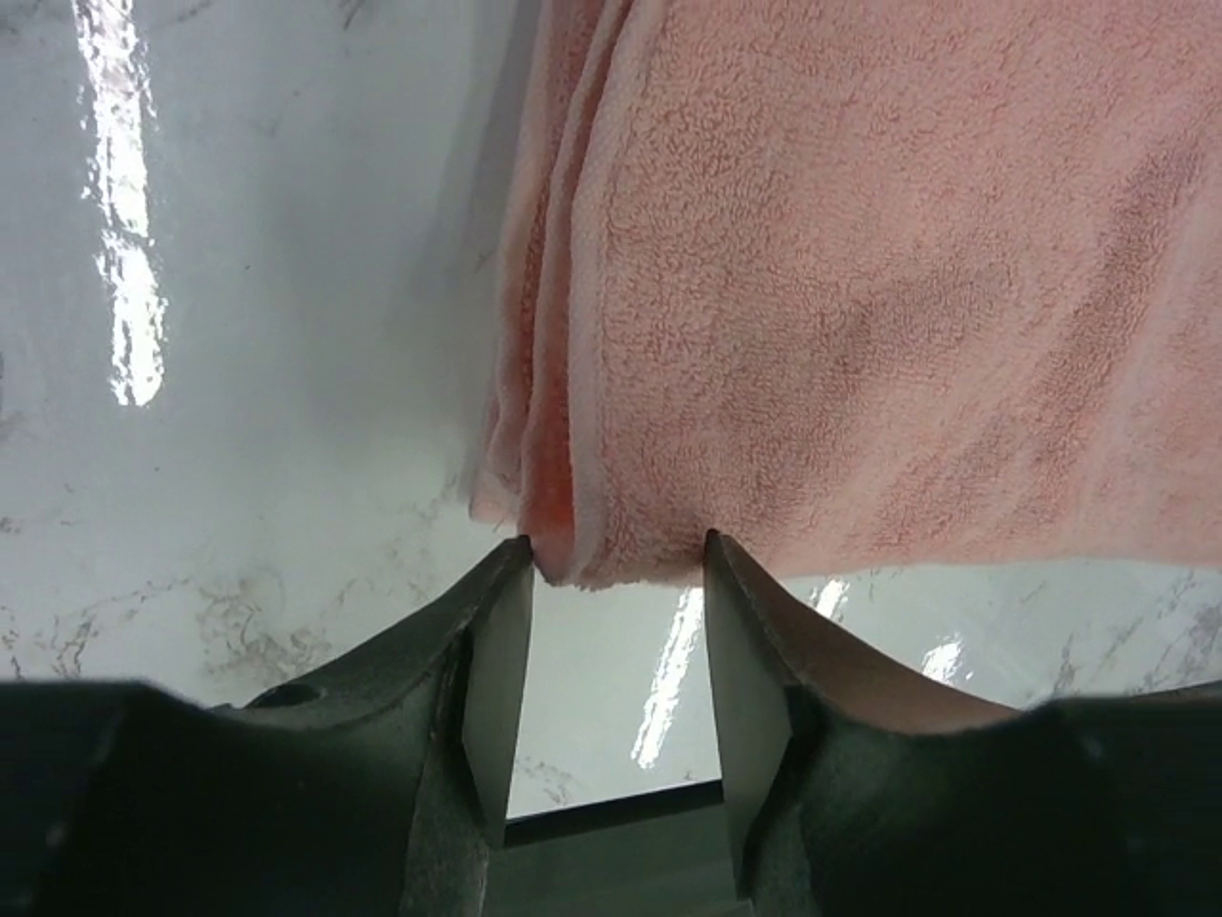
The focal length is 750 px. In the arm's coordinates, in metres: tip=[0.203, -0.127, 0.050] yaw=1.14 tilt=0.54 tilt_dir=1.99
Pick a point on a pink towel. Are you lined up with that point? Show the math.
Pink towel: at (863, 276)
Going straight down, the gripper lands at: (613, 554)
Offset right in the picture ≈ 0.066 m
Offset up in the picture ≈ 0.046 m
Picture right, in the arm's axes = (cos(yaw), sin(yaw)) = (cos(1.14), sin(1.14)) = (0.418, 0.909)
Picture up, in the arm's axes = (-sin(yaw), cos(yaw)) = (-0.909, 0.418)
Move = offset right × picture right + offset up × picture up = 0.066 × (0.418, 0.909) + 0.046 × (-0.909, 0.418) = (-0.014, 0.079) m
New position = tip + move = (0.203, -0.127) + (-0.014, 0.079) = (0.189, -0.048) m
Length of the move = √((-0.014)² + 0.079²) = 0.080 m
Lined up (within 0.02 m)? 0.080 ≥ 0.02, so no
